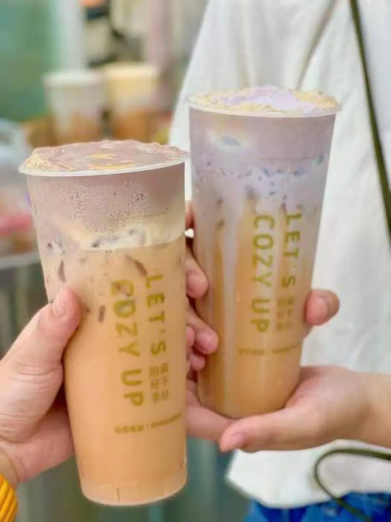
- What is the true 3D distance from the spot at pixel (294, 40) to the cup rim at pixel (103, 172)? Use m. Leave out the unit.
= 0.296
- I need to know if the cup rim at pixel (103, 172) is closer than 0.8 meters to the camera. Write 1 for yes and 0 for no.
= 1
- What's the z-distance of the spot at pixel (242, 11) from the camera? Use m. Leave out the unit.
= 0.822
